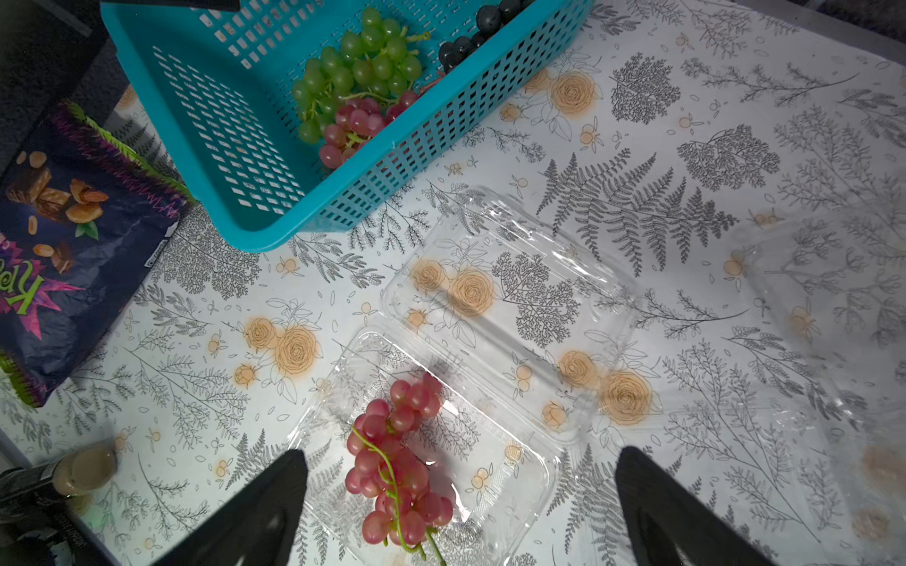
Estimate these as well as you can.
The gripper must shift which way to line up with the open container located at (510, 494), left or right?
Right

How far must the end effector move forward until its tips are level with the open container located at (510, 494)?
Approx. 9.8 cm

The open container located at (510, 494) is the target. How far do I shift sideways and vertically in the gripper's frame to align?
4.2 cm to the right, then 16.9 cm down

